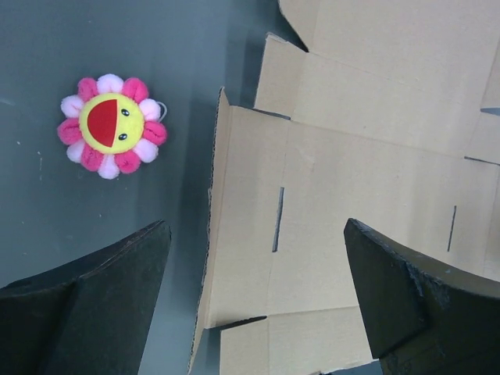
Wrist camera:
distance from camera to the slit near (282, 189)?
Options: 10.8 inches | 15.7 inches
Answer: 10.8 inches
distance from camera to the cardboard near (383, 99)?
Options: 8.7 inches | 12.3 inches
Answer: 12.3 inches
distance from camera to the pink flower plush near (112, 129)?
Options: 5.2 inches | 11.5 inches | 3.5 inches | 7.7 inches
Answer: 7.7 inches
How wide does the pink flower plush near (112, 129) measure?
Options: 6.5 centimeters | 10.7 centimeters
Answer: 6.5 centimeters
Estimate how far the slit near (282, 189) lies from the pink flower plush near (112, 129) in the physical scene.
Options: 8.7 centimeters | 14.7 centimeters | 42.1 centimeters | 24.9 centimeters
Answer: 14.7 centimeters
